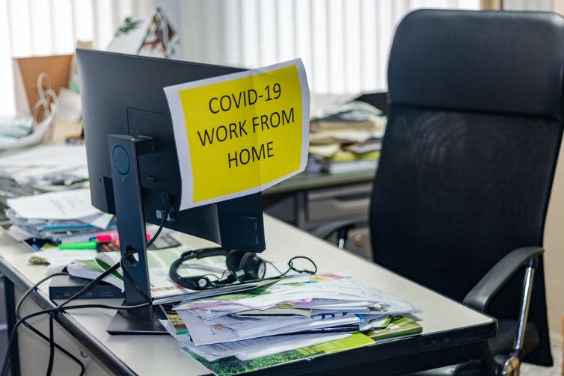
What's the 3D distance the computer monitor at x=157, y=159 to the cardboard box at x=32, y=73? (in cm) Roughly 155.8 centimeters
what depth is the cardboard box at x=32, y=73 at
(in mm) Roughly 3596 millimeters
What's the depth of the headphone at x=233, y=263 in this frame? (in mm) Roughly 2314 millimeters
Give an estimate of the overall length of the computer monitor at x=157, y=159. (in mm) Roughly 505 millimeters
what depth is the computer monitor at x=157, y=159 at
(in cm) Roughly 215.9 centimeters
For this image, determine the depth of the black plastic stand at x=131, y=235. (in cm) Roughly 214.3 centimeters
